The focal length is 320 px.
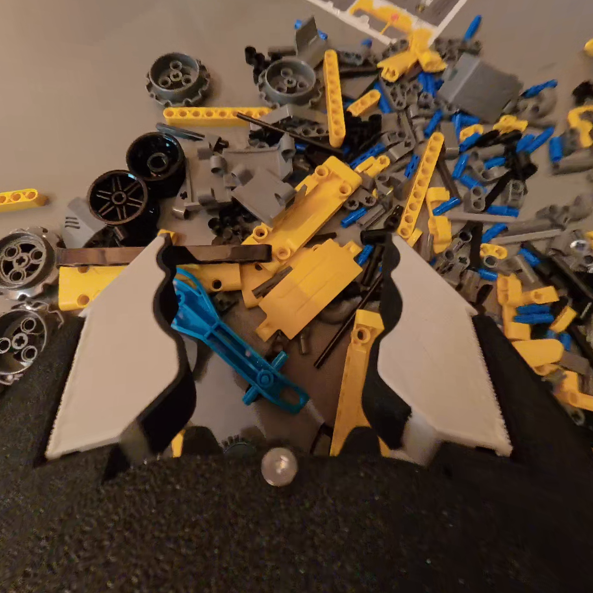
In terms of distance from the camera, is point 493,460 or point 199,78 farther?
point 199,78

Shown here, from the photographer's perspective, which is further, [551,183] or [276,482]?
[551,183]

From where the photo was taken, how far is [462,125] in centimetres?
19.0

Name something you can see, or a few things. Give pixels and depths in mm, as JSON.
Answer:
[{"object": "grey table", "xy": [67, 49], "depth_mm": 190}, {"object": "black beam", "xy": [223, 253], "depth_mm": 151}]

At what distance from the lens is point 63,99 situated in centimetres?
18.4

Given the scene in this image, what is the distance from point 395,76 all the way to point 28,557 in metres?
0.238

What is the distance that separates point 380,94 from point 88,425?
0.215 metres

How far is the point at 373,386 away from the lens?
76 millimetres

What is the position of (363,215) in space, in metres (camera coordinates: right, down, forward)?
(0.037, -0.046, 0.174)

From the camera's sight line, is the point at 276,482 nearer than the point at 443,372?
Yes

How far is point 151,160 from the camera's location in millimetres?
165

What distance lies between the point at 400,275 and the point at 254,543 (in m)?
0.082

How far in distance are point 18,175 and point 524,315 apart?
0.292 m

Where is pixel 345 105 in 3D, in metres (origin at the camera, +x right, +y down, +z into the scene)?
(0.030, -0.121, 0.187)

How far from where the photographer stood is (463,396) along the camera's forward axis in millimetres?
71

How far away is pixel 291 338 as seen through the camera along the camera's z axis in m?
0.166

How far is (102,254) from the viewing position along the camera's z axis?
0.146m

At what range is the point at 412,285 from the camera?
102 millimetres
